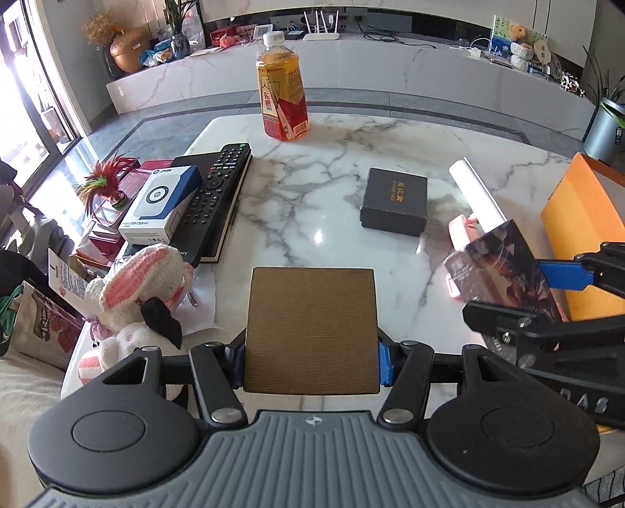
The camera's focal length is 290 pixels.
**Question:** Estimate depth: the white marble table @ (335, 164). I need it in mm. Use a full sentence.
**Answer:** From where the picture was taken, the white marble table @ (335, 164) is about 403 mm away.

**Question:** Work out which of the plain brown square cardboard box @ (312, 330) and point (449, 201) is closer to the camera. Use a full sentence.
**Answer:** Between the plain brown square cardboard box @ (312, 330) and point (449, 201), the one closer to the camera is the plain brown square cardboard box @ (312, 330).

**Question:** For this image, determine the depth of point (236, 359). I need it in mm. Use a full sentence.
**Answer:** In camera coordinates, point (236, 359) has a depth of 106 mm.

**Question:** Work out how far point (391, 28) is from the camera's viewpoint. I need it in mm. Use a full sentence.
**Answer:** The range from the camera to point (391, 28) is 1314 mm.

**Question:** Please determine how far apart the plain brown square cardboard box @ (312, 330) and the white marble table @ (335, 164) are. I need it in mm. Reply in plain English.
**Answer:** Straight-line distance, the plain brown square cardboard box @ (312, 330) to the white marble table @ (335, 164): 331 mm.

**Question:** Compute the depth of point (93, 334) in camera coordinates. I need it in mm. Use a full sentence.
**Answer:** Point (93, 334) has a depth from the camera of 231 mm.

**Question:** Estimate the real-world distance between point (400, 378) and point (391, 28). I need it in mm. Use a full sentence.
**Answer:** The straight-line distance between point (400, 378) and point (391, 28) is 1965 mm.

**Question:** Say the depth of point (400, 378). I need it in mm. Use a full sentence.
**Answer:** In this image, the depth of point (400, 378) is roughly 78 mm.

